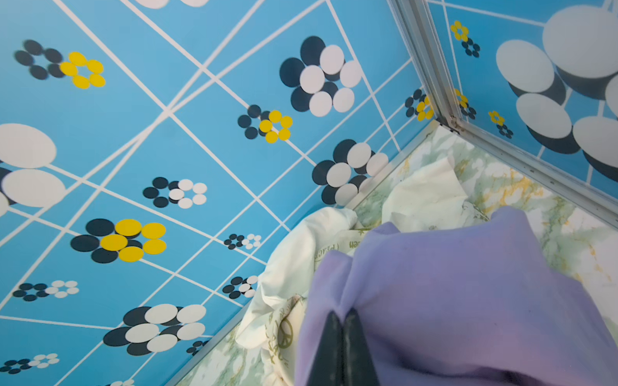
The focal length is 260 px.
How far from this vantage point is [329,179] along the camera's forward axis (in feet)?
1.75

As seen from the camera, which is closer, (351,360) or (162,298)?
(351,360)

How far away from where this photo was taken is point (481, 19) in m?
0.30

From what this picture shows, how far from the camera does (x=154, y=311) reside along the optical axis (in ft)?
1.85

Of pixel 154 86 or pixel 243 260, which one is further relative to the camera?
pixel 243 260

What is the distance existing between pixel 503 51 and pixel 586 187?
0.23 metres

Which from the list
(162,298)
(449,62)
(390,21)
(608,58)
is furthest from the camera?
(162,298)

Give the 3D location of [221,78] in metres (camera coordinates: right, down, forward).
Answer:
(-0.119, -0.150, 0.365)

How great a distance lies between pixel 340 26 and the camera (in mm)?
371

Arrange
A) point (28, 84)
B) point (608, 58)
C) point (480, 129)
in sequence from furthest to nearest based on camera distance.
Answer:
point (480, 129) > point (28, 84) > point (608, 58)

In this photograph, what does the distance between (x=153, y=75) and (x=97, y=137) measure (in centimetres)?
10.7

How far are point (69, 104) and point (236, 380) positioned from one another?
503 millimetres

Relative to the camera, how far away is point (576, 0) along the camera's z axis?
198 mm

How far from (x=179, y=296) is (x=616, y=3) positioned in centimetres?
72.2

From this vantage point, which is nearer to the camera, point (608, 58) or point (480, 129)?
point (608, 58)

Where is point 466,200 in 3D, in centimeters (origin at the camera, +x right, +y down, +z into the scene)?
(23.0, 1.0, 35.8)

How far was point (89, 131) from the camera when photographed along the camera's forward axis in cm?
35.4

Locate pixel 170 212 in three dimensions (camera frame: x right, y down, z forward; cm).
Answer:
(-22.4, 2.9, 45.6)

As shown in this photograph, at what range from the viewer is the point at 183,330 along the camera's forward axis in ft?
2.06

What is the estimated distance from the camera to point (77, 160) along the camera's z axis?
0.37m

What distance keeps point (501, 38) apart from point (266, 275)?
47.0 cm

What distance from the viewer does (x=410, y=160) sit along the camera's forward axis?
0.49 metres

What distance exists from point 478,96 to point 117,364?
0.87 meters
